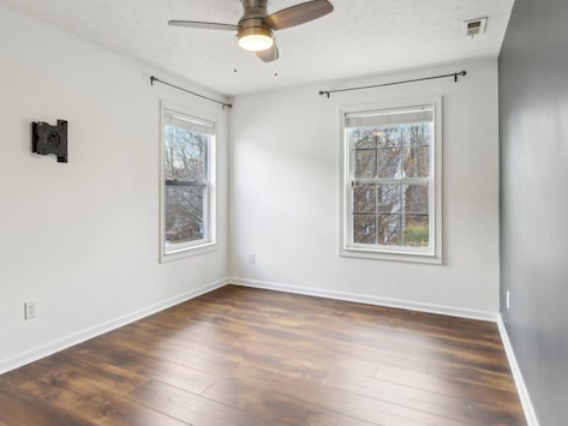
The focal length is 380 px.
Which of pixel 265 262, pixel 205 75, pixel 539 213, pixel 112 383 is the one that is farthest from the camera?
pixel 265 262

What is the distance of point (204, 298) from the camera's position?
423cm

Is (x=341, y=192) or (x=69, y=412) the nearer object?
(x=69, y=412)

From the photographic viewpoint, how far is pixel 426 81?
3834 millimetres

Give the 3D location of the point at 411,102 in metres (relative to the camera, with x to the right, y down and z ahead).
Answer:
(1.28, -1.13, 3.90)

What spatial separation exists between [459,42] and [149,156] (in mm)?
2920

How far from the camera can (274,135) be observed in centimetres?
453

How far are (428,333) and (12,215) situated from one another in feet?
11.0

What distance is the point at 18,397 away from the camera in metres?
2.11

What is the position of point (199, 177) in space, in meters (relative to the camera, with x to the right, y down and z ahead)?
(-1.02, -0.44, 4.45)

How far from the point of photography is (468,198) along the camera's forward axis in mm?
3753

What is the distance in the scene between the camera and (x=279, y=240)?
457cm

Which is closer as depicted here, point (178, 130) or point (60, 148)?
point (60, 148)

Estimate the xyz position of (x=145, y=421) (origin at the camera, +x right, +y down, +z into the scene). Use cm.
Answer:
(-72, 108, 195)

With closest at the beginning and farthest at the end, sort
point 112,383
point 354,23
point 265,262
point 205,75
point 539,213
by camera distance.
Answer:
1. point 539,213
2. point 112,383
3. point 354,23
4. point 205,75
5. point 265,262

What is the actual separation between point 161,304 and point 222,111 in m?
2.45

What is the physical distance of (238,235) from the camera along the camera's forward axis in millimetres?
4810

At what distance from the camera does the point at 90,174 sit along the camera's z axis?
2958mm

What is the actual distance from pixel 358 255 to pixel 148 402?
2.67m

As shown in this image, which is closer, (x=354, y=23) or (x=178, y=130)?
(x=354, y=23)

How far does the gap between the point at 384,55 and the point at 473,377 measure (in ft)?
8.72

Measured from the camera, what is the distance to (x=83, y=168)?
290 cm

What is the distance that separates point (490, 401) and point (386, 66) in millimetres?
2924
